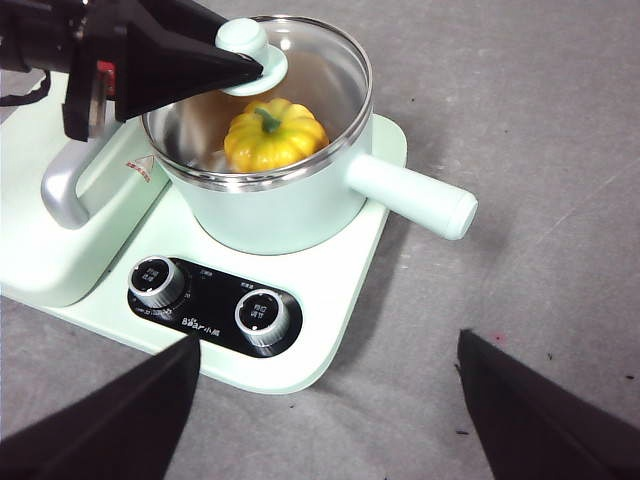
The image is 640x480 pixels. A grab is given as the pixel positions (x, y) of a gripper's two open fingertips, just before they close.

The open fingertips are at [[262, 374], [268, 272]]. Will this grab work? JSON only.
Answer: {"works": false, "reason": "blocked"}

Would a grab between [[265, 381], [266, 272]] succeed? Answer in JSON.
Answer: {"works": false, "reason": "blocked"}

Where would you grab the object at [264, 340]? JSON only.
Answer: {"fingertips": [[222, 297], [311, 345]]}

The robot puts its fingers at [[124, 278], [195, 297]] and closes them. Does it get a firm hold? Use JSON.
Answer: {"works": true}

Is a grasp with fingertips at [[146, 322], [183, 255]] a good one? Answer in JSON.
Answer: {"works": false, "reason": "blocked"}

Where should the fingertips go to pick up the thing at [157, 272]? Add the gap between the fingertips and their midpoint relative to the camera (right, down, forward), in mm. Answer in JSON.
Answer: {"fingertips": [[121, 277], [199, 297]], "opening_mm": 65, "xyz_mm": [-122, 35, 327]}

